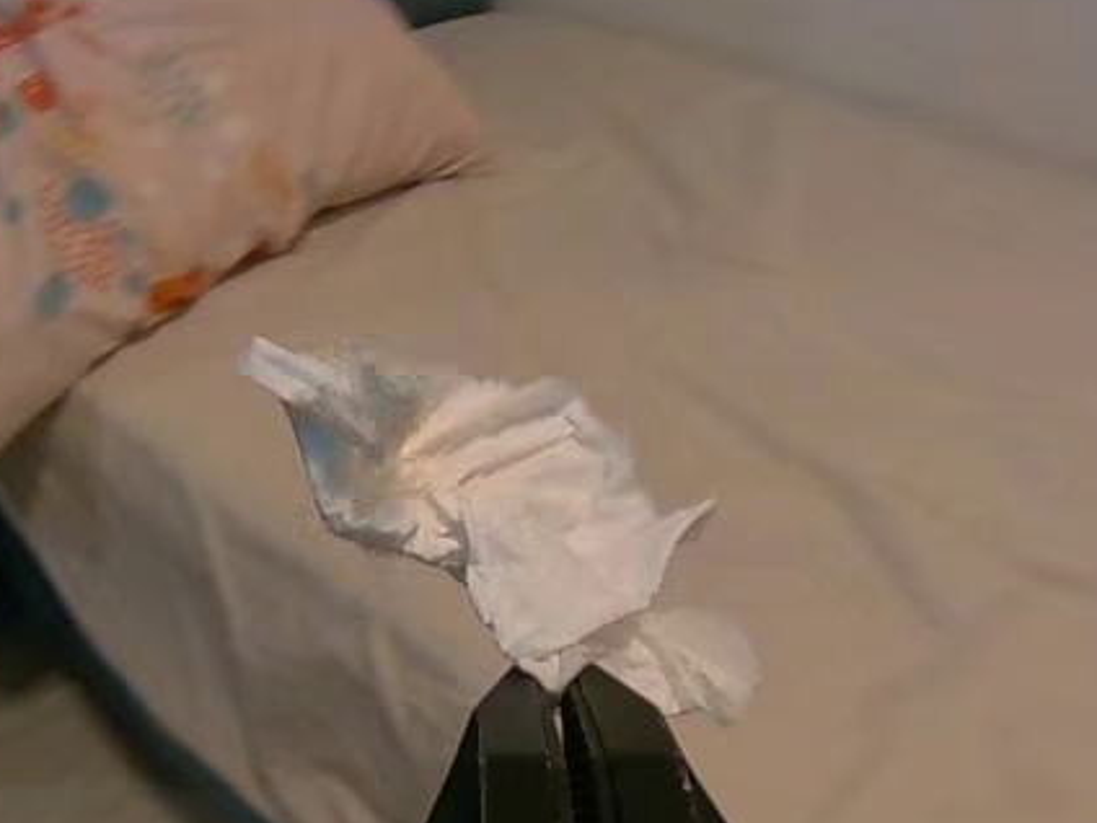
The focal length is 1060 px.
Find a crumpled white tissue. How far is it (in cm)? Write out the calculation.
Location: (500, 518)
Endpoints: (459, 579), (586, 403)
Apparent size = √((586 − 459)² + (579 − 403)²) = 217 px
Actual size ≈ 2.6 cm
Depth = focal length × actual size / apparent size = 1060 × 2.6 / 217 = 12.7 cm
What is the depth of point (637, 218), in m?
0.865
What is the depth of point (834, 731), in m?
0.475
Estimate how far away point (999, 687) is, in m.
0.496
